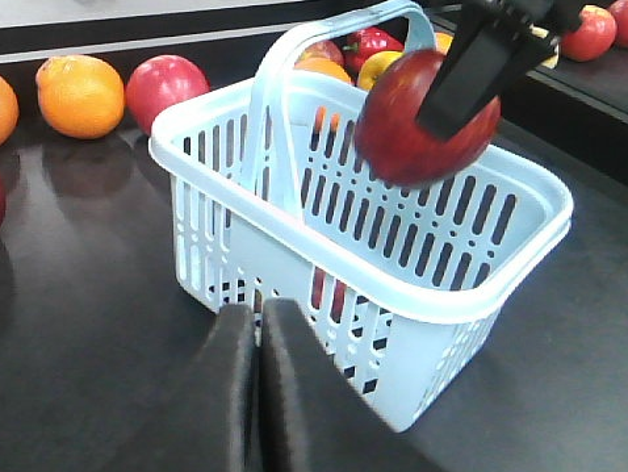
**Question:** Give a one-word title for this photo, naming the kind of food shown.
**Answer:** Fruit

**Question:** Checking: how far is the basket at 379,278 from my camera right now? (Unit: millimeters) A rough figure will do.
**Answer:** Roughly 363 mm.

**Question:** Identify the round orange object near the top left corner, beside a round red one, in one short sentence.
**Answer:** It looks like an orange.

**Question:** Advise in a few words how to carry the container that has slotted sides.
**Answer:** Lift it by its handle.

